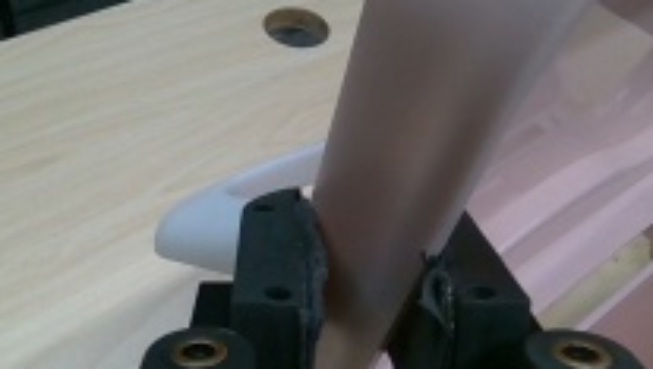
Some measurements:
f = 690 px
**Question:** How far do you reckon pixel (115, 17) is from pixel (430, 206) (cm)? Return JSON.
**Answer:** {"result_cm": 45.3}

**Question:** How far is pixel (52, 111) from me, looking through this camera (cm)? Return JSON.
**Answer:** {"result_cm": 41.6}

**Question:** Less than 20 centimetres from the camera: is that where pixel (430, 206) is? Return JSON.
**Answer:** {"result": true}

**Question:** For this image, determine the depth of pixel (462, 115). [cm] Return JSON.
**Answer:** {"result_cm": 7.6}

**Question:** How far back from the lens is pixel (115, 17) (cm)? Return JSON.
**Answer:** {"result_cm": 48.8}

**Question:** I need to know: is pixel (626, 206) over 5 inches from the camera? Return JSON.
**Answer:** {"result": true}

